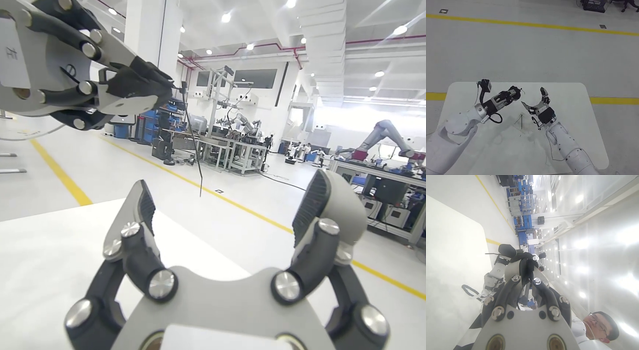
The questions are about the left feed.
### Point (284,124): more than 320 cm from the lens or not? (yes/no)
Yes.

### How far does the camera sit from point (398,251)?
Roughly 195 cm.

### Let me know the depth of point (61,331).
Roughly 25 cm.

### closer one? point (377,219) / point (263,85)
Point (377,219).

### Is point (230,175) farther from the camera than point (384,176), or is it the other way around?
Point (230,175).

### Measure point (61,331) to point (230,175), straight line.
Roughly 375 cm.

